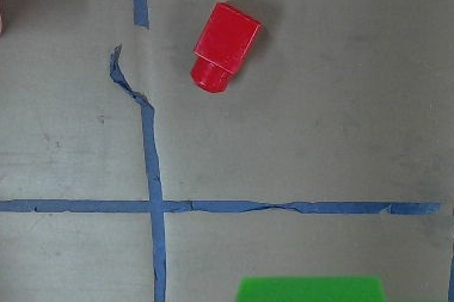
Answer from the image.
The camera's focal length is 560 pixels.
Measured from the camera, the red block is 36.2 cm away.
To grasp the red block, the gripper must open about 3.1 cm.
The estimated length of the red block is 5.7 cm.
